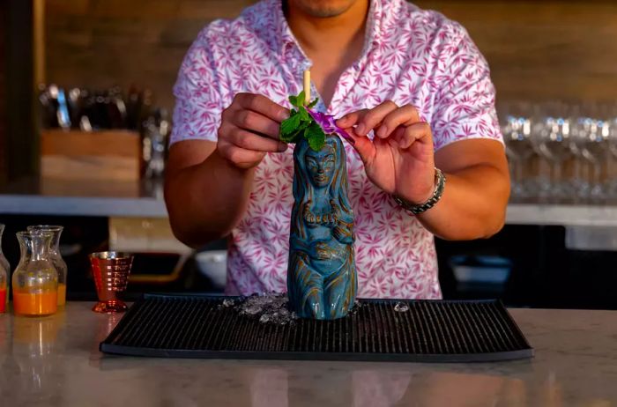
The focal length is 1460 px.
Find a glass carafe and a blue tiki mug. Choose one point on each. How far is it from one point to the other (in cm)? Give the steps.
Glass carafe: pixel (35, 276), depth ~ 166.9 cm
Blue tiki mug: pixel (321, 233), depth ~ 163.5 cm
Gap in the image plane ~ 33.0 cm
Depth gap = 166.9 - 163.5 = 3.4 cm
Straight-line distance = sqrt(gap in the image plane**2 + depth gap**2) = sqrt(33.0**2 + 3.4**2) = 33.2 cm
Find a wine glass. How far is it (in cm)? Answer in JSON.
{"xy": [553, 145], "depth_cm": 296.2}
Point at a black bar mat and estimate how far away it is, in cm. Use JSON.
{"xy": [323, 336], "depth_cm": 155.5}
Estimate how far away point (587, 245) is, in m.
2.690
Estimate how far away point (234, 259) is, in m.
1.973
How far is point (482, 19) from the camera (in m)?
3.076
